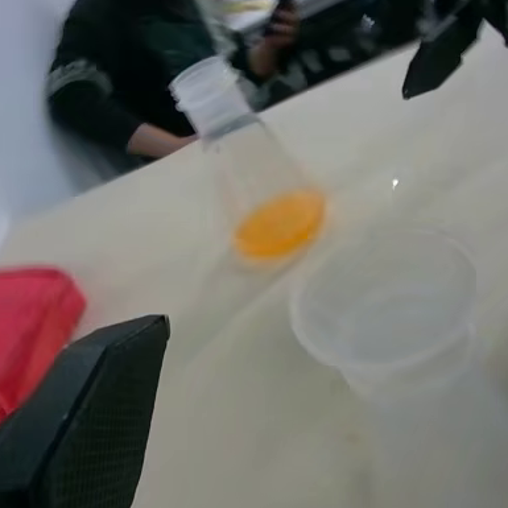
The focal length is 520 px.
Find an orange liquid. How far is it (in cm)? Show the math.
Position in the image: (285, 223)
Opposite edges: (236, 248), (325, 204)
Span in pixels = sqrt((325 - 236)^2 + (248 - 204)^2) = 99 px
Physical span: about 9.5 cm
Distance = focal length * physical span / span in pixels = 520 * 9.5 / 99 = 49.9 cm
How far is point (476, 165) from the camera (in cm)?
44.7
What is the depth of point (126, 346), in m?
0.079
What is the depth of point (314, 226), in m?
0.471
